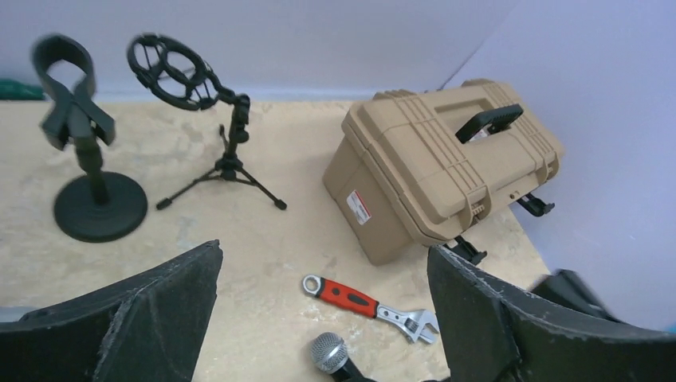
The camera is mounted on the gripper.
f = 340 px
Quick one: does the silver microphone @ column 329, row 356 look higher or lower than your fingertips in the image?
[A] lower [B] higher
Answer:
[A]
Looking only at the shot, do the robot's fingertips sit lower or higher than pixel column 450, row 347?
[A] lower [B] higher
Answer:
[B]
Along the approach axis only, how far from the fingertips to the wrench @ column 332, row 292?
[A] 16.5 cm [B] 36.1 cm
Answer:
[A]
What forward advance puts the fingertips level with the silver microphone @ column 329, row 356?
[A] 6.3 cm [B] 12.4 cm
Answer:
[A]
